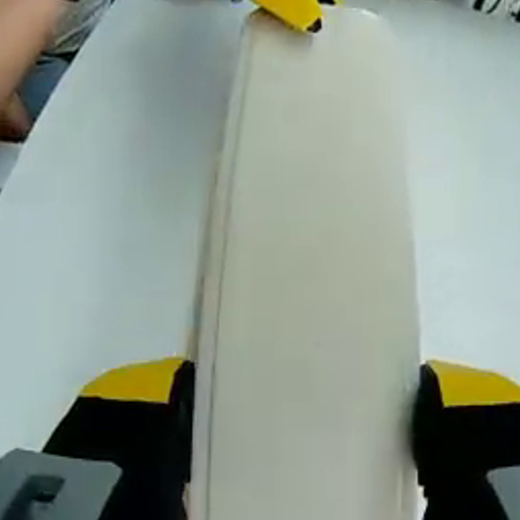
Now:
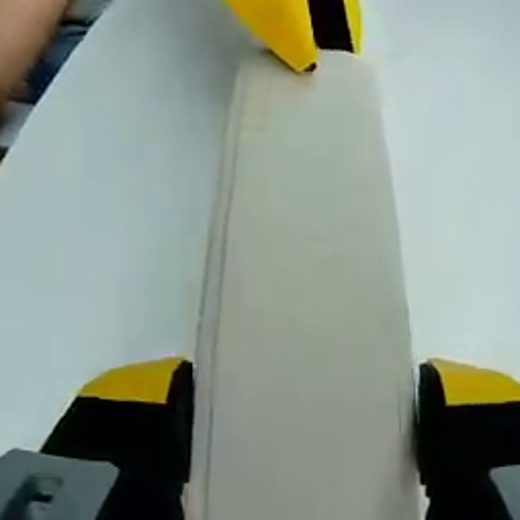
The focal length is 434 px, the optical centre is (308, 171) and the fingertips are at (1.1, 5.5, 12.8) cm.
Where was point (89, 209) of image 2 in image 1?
[83, 242]
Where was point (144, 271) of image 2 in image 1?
[137, 295]
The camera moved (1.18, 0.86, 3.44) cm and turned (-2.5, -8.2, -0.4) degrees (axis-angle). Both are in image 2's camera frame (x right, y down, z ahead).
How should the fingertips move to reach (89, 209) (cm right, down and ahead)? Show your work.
Match in image 1: (83, 242)
Lens distortion: large, but it mostly cancels out here
Without the rotation = (83, 242) rotated by (2.5, 8.2, 0.4) degrees = (157, 218)
Disparity in x = 157 - 89 = 68 px
Pixels from centre = 157 - 308 = -151 px
Depth = (focal length · move right - pixels from centre · move ahead) / disparity = (434 · 1.18 - (-151) · 3.44) / 68 = (512.12 - (-519.44)) / 68 = 1031.56 / 68 = 15.2 cm
Right of the camera ≈ -8.5 cm
Down from the camera ≈ 1.5 cm
Offset = (right, down, depth) - fingertips = (-8.5, 1.5, 15.2) - (1.1, 5.5, 12.8) = (-9.6, -4.0, 2.4) cm
Between the fingers? no
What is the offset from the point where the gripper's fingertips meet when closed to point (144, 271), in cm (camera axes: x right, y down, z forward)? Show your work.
Match in image 1: (137, 295)
Lens distortion: large, but it mostly cancels out here
Without the rotation = (137, 295) rotated by (2.5, 8.2, 0.4) degrees = (206, 269)
Disparity in x = 206 - 144 = 62 px
Pixels from centre = 206 - 308 = -102 px
Depth = (focal length · move right - pixels from centre · move ahead) / disparity = (434 · 1.18 - (-102) · 3.44) / 62 = (512.12 - (-350.88)) / 62 = 863 / 62 = 13.9 cm
Right of the camera ≈ -5.6 cm
Down from the camera ≈ 3.4 cm
Offset = (right, down, depth) - fingertips = (-5.6, 3.4, 13.9) - (1.1, 5.5, 12.8) = (-6.7, -2.1, 1.1) cm
Between the fingers? no
